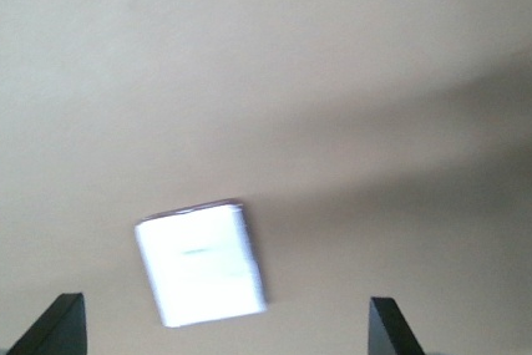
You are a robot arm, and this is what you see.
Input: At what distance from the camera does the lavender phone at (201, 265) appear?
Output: It's 360 mm away.
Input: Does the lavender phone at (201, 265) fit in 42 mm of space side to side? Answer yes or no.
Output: No
